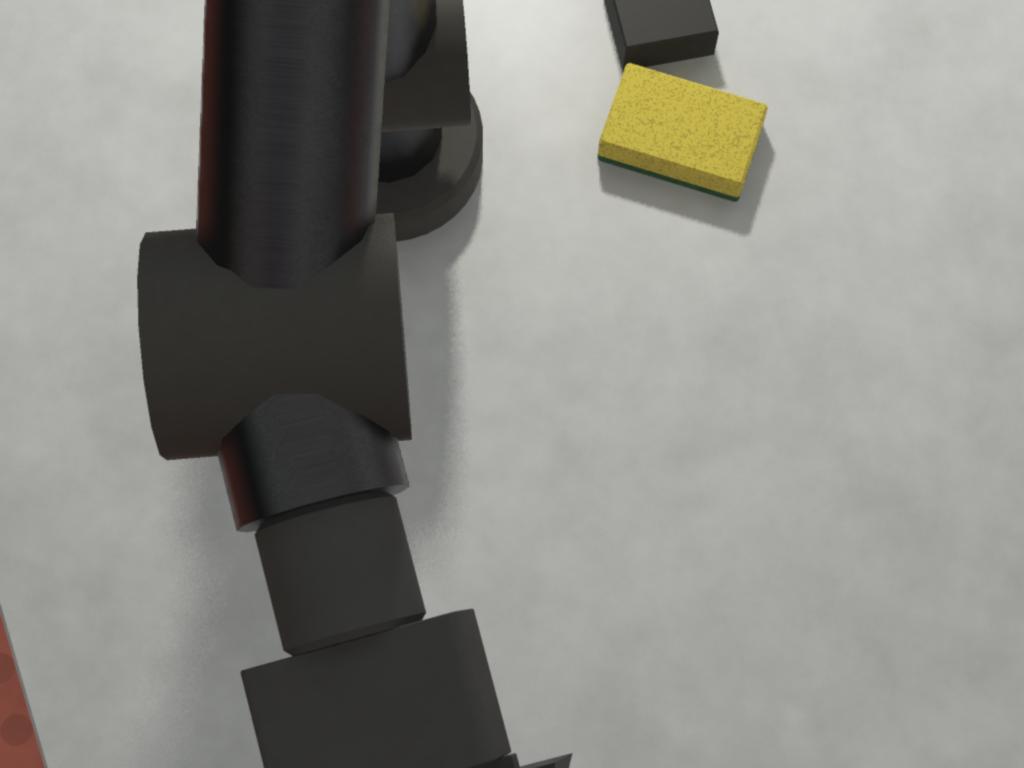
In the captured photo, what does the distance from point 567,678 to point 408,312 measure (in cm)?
23.9

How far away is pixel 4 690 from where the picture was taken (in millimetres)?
1732

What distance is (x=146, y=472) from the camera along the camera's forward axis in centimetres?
112.8

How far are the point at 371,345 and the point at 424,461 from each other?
410 mm

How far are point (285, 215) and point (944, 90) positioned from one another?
0.626 meters

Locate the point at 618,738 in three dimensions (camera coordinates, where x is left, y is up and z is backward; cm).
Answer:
(-5.9, -19.5, -107.8)

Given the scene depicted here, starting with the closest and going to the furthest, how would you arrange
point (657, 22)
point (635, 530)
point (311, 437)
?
point (311, 437) → point (635, 530) → point (657, 22)

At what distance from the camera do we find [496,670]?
1091 mm

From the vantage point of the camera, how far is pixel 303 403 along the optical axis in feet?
2.400

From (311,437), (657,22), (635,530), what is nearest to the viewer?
(311,437)

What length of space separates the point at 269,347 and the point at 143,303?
50 mm

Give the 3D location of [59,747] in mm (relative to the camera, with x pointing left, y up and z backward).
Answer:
(248, -199, -1073)

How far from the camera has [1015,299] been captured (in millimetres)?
1173

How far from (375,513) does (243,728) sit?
37.9 cm

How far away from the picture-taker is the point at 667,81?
3.916 feet

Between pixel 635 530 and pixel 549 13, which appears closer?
pixel 635 530

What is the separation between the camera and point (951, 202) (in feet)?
3.921

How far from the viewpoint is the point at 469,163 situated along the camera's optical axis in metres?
1.161

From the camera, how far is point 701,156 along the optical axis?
3.859 ft

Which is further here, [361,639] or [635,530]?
[635,530]

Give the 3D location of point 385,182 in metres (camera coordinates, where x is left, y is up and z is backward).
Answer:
(0.075, 0.119, -1.156)

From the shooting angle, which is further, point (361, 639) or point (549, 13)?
point (549, 13)

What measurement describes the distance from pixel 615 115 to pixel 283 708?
1.801ft
